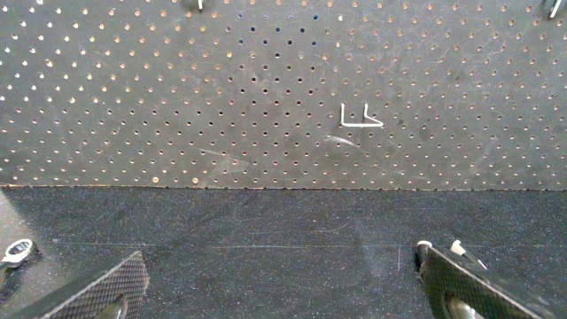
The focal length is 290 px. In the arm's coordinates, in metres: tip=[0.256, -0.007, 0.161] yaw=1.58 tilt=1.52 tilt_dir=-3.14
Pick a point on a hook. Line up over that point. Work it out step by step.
Hook: at (376, 124)
Where the gripper would land: below the image
Offset right in the image ≈ 0.114 m
Offset up in the image ≈ 0.260 m
Image right, in the arm's axes = (cos(yaw), sin(yaw)) = (cos(1.58), sin(1.58)) = (-0.009, 1.000)
Image up, in the arm's axes = (-sin(yaw), cos(yaw)) = (-1.000, -0.009)
Move = offset right × image right + offset up × image up = 0.114 × (-0.009, 1.000) + 0.260 × (-1.000, -0.009) = (-0.261, 0.112) m
New position = tip + move = (0.256, -0.007) + (-0.261, 0.112) = (-0.005, 0.105) m
Distance to move = √((-0.261)² + 0.112²) = 0.284 m
Lined up to begin with (within 0.02 m)? 0.284 ≥ 0.02, so no
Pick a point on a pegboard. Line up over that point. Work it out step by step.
Pegboard: at (164, 94)
Where the gripper would land: below the image
Offset right in the image ≈ -0.137 m
Offset up in the image ≈ 0.253 m
Image right, in the arm's axes = (cos(yaw), sin(yaw)) = (cos(1.58), sin(1.58)) = (-0.009, 1.000)
Image up, in the arm's axes = (-sin(yaw), cos(yaw)) = (-1.000, -0.009)
Move = offset right × image right + offset up × image up = -0.137 × (-0.009, 1.000) + 0.253 × (-1.000, -0.009) = (-0.252, -0.139) m
New position = tip + move = (0.256, -0.007) + (-0.252, -0.139) = (0.004, -0.146) m
Distance to move = √((-0.252)² + (-0.139)²) = 0.288 m
Lined up to begin with (within 0.02 m)? 0.288 ≥ 0.02, so no
